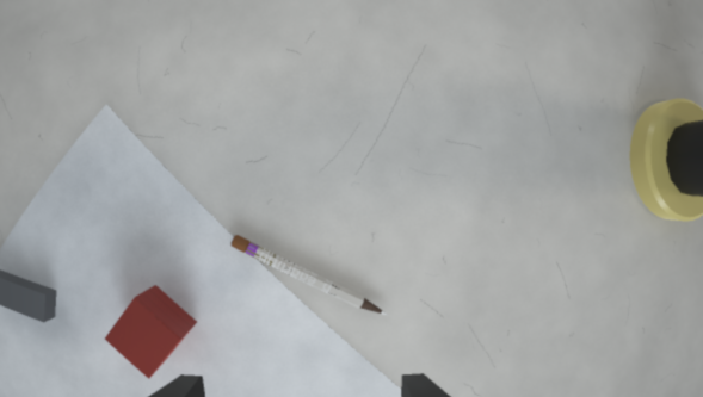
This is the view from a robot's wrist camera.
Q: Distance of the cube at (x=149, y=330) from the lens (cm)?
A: 22.5 centimeters
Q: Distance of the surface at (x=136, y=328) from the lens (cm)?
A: 22.4 centimeters
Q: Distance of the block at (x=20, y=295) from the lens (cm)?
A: 23.8 centimeters
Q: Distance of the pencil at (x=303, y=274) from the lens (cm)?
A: 25.7 centimeters
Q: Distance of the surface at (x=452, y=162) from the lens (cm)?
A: 27.0 centimeters
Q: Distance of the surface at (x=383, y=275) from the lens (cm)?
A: 26.9 centimeters
